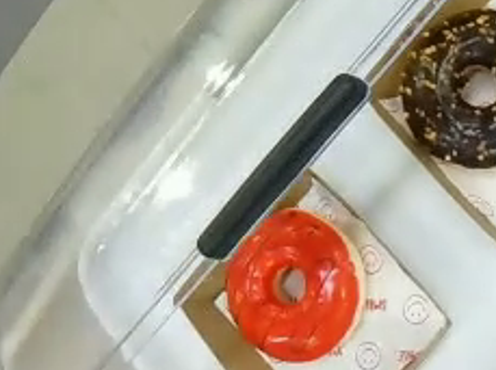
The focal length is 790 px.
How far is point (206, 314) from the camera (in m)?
0.515
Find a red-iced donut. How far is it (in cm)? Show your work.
Position in the image: (295, 291)
Opposite edges: (245, 338), (345, 239)
Size in pixels = √((345 - 245)² + (338 - 239)²) = 141 px
Actual size ≈ 9.0 cm
Depth = focal length × actual size / size in pixels = 790 × 9.0 / 141 = 50.4 cm
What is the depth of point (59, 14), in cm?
179.3
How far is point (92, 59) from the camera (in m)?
1.729
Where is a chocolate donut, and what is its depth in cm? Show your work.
Position in the image: (468, 135)
Opposite edges: (480, 9), (480, 167)
Size in pixels = 167 - 9 = 158 px
Actual size ≈ 9.1 cm
Depth = focal length × actual size / size in pixels = 790 × 9.1 / 158 = 45.5 cm
